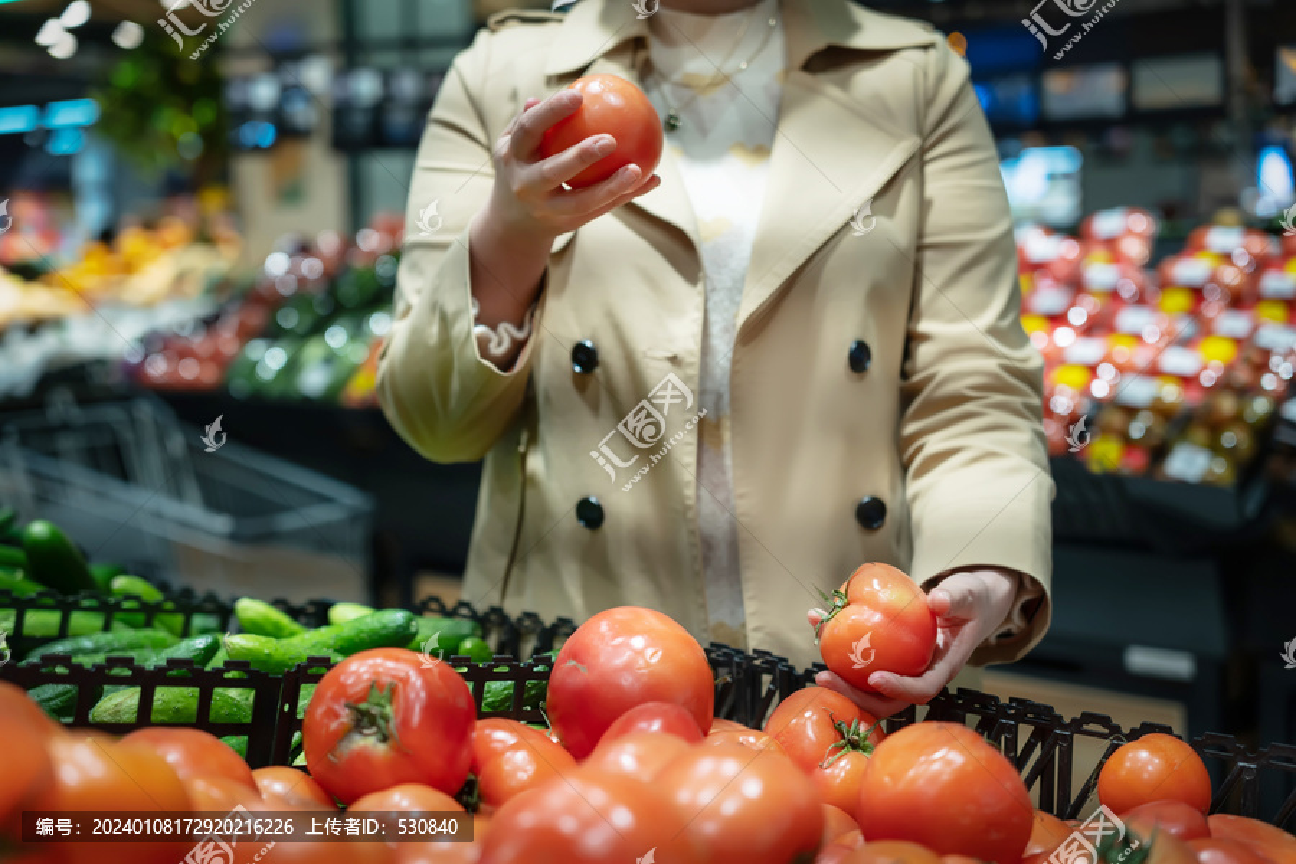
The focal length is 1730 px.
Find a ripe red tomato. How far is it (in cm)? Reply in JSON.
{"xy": [389, 725], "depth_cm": 83.0}
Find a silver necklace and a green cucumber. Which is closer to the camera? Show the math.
Silver necklace: pixel (719, 77), depth ≈ 128.4 cm
Green cucumber: pixel (324, 641), depth ≈ 110.4 cm
Comparison: 110.4 < 128.4
Closer to the camera: green cucumber
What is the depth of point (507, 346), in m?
1.21
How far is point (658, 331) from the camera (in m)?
1.23
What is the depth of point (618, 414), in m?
1.24
